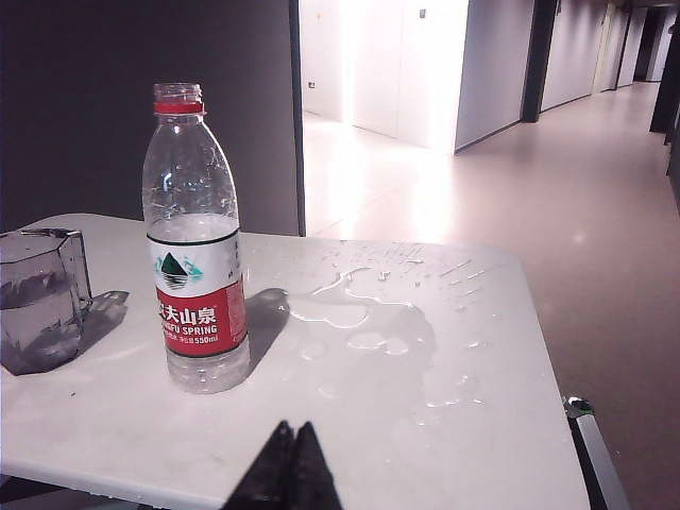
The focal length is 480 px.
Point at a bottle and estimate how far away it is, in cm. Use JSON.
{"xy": [187, 188], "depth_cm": 31.9}
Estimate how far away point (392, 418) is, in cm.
35.8
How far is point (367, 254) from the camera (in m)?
0.655
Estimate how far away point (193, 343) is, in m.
0.356
